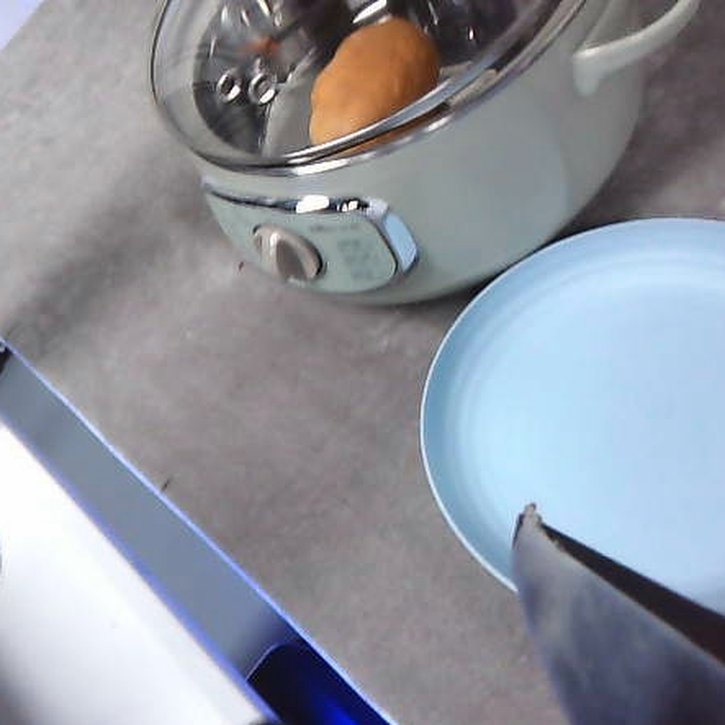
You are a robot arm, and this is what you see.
Prompt: how far from the light-blue plate located at (596, 391) are the gripper tips right now
(in m)
Response: 0.283 metres

